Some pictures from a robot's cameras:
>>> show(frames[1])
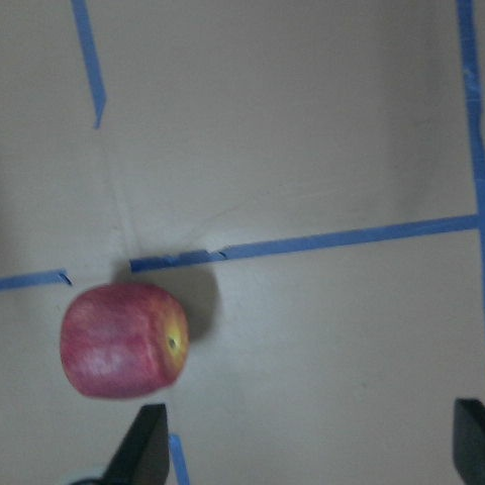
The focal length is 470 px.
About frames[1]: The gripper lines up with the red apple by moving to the left.
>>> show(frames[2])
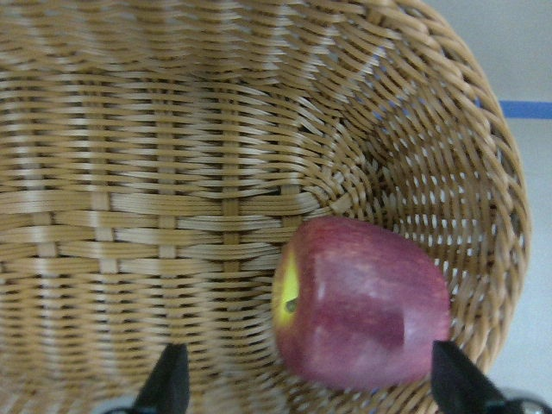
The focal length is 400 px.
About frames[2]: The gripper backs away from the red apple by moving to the left.
